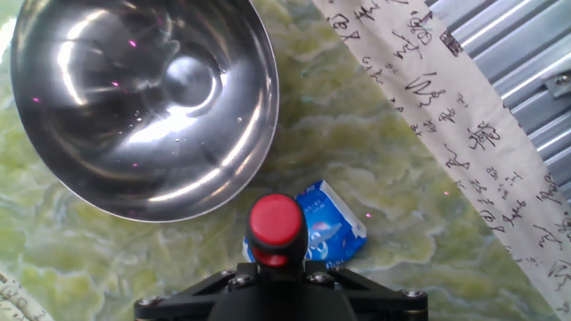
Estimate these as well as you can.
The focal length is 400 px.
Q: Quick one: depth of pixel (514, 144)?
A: 49.6 centimeters
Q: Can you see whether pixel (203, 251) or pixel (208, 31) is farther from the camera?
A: Pixel (203, 251)
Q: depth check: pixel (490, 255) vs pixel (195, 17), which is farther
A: Pixel (490, 255)
